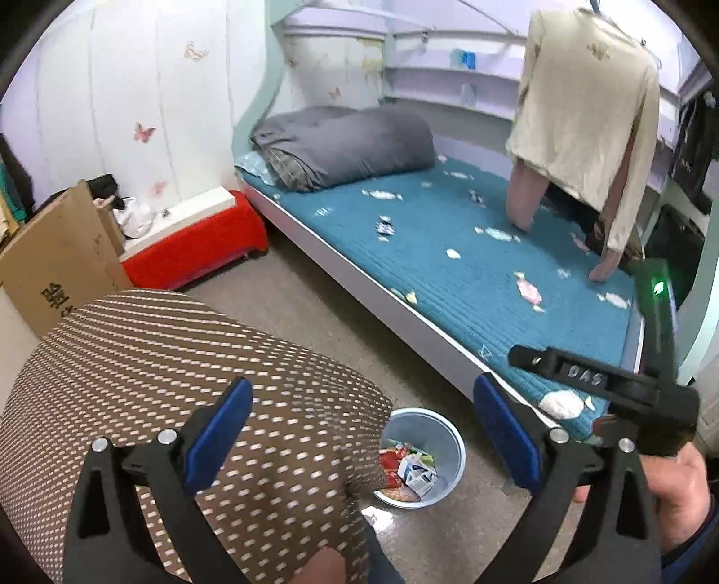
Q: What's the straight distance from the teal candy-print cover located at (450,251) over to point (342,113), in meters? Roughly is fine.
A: 1.12
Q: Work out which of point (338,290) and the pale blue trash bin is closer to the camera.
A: pale blue trash bin
